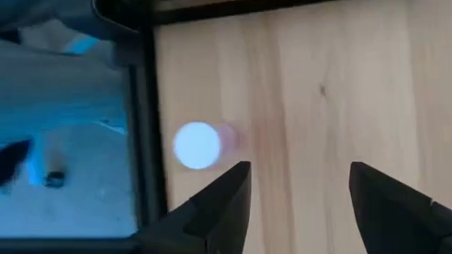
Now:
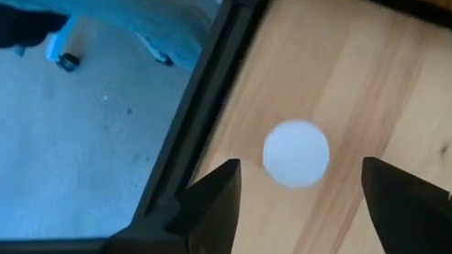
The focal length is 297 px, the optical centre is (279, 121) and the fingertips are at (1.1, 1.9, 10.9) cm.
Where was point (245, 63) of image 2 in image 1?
[161, 105]
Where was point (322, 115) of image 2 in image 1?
[231, 114]
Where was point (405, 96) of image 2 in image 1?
[277, 67]
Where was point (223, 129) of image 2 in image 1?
[169, 155]
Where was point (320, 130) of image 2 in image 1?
[234, 124]
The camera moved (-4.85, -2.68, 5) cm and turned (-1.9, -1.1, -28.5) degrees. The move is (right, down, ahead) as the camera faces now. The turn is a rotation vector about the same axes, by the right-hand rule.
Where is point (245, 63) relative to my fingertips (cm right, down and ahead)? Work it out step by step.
Match in image 1: (161, 105)
Lens distortion: small
Without the rotation = (161, 105) rotated by (1.9, 1.1, 28.5) degrees = (191, 43)
Shift in x = 191 − 245 = -54 px
Pixels from centre = 191 − 279 = -88 px
Depth = (focal length × move right − pixels from centre × move ahead) ÷ shift = (297 × (-4.85) − (-88) × 5) ÷ (-54) = (-1440.45 − (-440)) ÷ (-54) = -1000.45 ÷ (-54) = 18.5 cm
Right of the camera = (x − centre x) × depth ÷ focal length = (245 − 279) × 18.5 ÷ 297 = -2.1 cm
Down from the camera = (y − centre y) × depth ÷ focal length = (63 − 121) × 18.5 ÷ 297 = -3.6 cm
Offset = (right, down, depth) − fingertips = (-2.1, -3.6, 18.5) − (1.1, 1.9, 10.9) = (-3.2, -5.5, 7.6) cm
Is that point where the fingertips would close? no
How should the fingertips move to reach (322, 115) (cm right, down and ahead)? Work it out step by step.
Match in image 1: (231, 114)
Lens distortion: small
Without the rotation = (231, 114) rotated by (1.9, 1.1, 28.5) degrees = (248, 84)
Shift in x = 248 − 322 = -74 px
Pixels from centre = 248 − 279 = -31 px
Depth = (focal length × move right − pixels from centre × move ahead) ÷ shift = (297 × (-4.85) − (-31) × 5) ÷ (-74) = (-1440.45 − (-155)) ÷ (-74) = -1285.45 ÷ (-74) = 17.4 cm
Right of the camera = (x − centre x) × depth ÷ focal length = (322 − 279) × 17.4 ÷ 297 = 2.5 cm
Down from the camera = (y − centre y) × depth ÷ focal length = (115 − 121) × 17.4 ÷ 297 = -0.4 cm
Offset = (right, down, depth) − fingertips = (2.5, -0.4, 17.4) − (1.1, 1.9, 10.9) = (1.4, -2.3, 6.5) cm
Is that point where the fingertips would close? no
